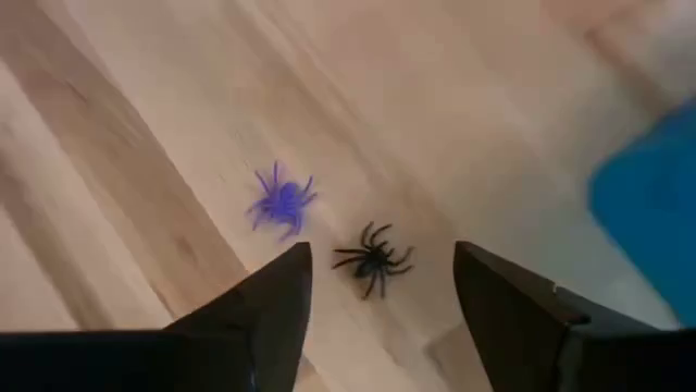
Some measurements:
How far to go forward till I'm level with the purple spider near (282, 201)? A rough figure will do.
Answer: 5 centimetres
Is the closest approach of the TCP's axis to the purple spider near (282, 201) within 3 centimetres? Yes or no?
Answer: No
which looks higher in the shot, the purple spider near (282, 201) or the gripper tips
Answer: The purple spider near (282, 201)
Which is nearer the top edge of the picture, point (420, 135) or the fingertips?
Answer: Point (420, 135)
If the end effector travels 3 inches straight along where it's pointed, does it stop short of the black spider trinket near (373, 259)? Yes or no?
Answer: No
